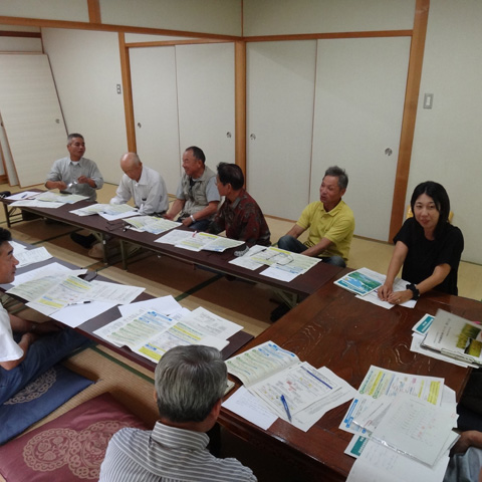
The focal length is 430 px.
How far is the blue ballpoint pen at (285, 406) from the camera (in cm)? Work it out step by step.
Edges: (281, 394), (291, 421)
Real span across the view ≈ 9.5 cm
Span in pixels = √((291 − 281)² + (421 − 394)²) = 29 px
Distance = focal length × real span ÷ span in pixels = 430 × 9.5 ÷ 29 = 140.9 cm
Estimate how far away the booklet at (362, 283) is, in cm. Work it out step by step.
Edges: (334, 283), (384, 275)
Real span across the view ≈ 27.0 cm
Span in pixels = √((384 − 334)² + (283 − 275)²) = 51 px
Distance = focal length × real span ÷ span in pixels = 430 × 27.0 ÷ 51 = 227.6 cm
